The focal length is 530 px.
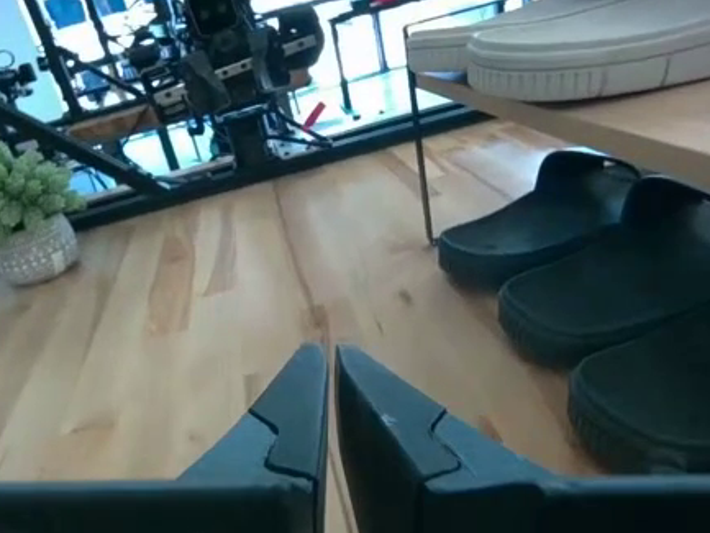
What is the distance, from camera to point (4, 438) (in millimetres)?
340

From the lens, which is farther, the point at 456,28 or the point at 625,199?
the point at 625,199

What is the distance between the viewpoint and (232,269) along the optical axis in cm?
50.9

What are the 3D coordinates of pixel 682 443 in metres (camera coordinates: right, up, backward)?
(0.129, -0.070, -0.225)

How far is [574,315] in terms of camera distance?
0.312 m

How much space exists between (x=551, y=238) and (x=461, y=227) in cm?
6.8

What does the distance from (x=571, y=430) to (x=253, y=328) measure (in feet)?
0.756

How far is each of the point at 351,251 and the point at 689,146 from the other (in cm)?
32.5

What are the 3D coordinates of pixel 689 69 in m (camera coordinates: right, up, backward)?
(0.138, 0.082, -0.239)

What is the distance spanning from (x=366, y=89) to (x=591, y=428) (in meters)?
3.812

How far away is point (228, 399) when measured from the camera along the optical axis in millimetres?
340

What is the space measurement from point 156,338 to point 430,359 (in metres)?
0.223

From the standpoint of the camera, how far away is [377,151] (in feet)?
2.447

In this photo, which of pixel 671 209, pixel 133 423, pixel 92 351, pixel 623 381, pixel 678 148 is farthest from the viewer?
pixel 92 351

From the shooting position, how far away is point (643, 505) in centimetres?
3.8

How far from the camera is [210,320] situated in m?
0.432

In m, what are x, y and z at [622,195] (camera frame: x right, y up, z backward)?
(0.196, 0.052, -0.419)

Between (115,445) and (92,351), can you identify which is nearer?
(115,445)

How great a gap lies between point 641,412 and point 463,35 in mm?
208

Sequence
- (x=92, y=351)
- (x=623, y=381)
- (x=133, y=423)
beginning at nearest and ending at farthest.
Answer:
(x=623, y=381)
(x=133, y=423)
(x=92, y=351)

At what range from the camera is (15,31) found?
2.562 meters

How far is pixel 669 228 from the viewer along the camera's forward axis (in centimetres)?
36.9

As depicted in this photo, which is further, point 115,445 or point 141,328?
point 141,328
